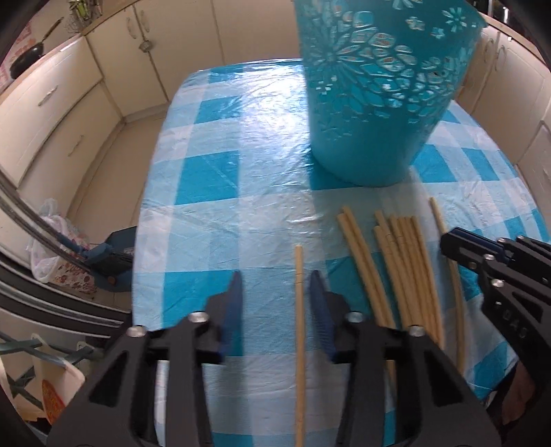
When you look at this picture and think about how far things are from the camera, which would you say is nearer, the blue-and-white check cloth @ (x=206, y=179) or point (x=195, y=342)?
point (x=195, y=342)
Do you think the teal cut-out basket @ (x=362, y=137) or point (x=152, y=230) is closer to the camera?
the teal cut-out basket @ (x=362, y=137)
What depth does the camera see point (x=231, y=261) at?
13.7 cm
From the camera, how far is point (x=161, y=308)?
12.1 cm
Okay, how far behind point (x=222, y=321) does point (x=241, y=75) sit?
18.9 cm
